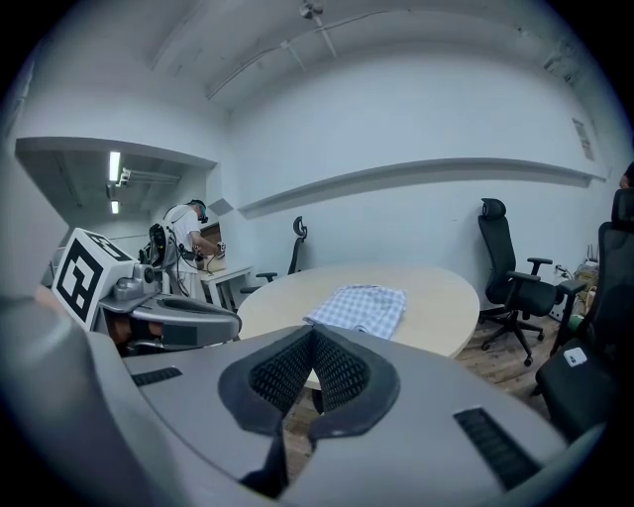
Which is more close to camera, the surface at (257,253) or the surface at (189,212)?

surface at (189,212)

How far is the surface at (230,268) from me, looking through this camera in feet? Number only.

5.1

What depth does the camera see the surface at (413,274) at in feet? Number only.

2.1

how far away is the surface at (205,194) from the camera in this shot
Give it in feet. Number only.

7.1

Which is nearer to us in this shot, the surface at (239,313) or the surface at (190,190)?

surface at (239,313)

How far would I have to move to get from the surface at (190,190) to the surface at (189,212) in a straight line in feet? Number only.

6.4

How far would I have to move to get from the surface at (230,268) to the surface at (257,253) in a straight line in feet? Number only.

1.4

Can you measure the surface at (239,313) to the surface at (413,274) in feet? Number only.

2.5

